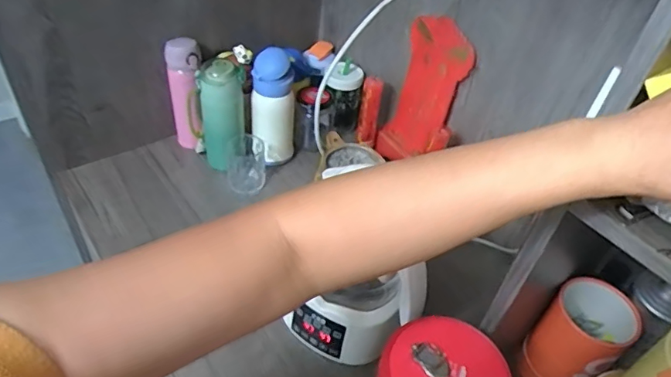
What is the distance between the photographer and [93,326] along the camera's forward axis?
0.787 feet

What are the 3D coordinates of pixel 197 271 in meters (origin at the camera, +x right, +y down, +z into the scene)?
(-0.079, 0.047, 0.279)

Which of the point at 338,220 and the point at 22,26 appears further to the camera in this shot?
the point at 22,26

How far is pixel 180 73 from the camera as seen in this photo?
872 millimetres

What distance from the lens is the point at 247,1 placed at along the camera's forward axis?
0.924m

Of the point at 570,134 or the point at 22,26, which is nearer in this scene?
the point at 570,134

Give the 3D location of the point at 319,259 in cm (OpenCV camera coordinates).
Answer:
(-1.0, 4.6, 31.6)

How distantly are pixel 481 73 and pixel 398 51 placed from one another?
0.259m

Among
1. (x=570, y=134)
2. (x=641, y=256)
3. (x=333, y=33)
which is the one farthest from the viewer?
(x=333, y=33)

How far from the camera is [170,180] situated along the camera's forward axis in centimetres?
94.3

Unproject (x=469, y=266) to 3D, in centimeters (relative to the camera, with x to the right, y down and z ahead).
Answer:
(22.9, 13.4, 83.5)

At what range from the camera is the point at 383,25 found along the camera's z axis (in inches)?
36.73

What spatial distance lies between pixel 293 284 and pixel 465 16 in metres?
0.598

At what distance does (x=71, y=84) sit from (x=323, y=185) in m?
0.656

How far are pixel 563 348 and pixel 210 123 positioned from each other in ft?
2.203

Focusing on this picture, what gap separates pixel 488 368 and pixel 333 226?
10.80 inches

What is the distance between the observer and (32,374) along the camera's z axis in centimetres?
21.4

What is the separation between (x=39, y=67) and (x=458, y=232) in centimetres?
72.6

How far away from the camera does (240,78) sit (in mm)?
834

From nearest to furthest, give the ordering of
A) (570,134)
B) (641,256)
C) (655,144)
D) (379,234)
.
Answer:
1. (655,144)
2. (570,134)
3. (379,234)
4. (641,256)

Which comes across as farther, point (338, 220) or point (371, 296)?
point (371, 296)

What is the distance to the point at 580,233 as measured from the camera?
27.04 inches

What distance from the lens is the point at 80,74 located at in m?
0.803
